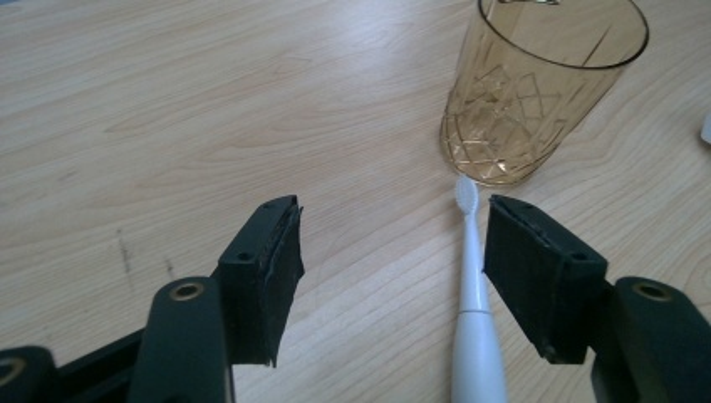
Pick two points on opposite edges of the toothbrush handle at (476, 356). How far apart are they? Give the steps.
Actual span ≈ 2.1 cm
Edges: (453, 356), (500, 356)
Span in pixels = 500 - 453 = 47 px
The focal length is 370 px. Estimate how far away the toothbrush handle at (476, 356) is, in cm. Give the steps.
Depth = focal length × actual span / span in pixels = 370 × 2.1 / 47 = 16.5 cm
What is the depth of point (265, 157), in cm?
24.3
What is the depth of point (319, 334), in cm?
19.0
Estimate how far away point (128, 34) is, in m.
0.297
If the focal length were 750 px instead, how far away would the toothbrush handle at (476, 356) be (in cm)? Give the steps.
Depth = focal length × actual span / span in pixels = 750 × 2.1 / 47 = 33.5 cm
